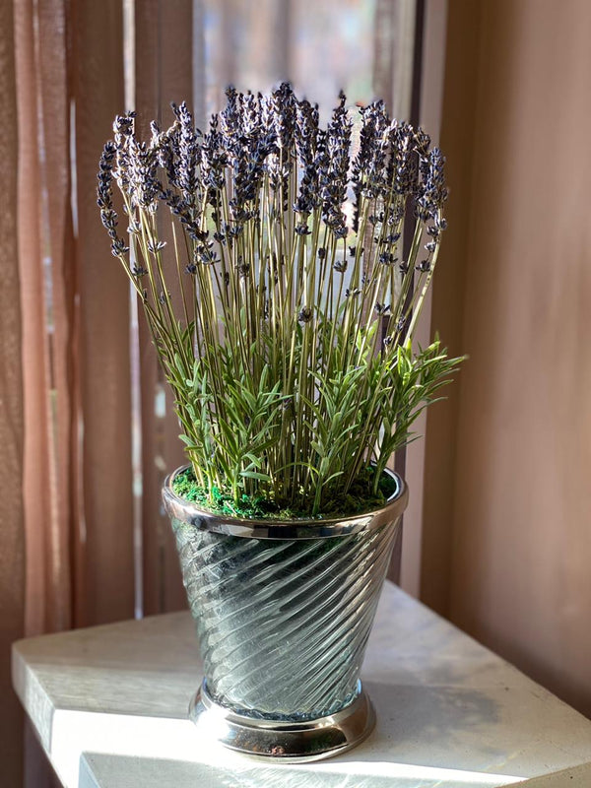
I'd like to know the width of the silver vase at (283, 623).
124 mm
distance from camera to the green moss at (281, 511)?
724 mm
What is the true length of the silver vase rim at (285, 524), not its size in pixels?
116 mm
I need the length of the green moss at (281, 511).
114 mm
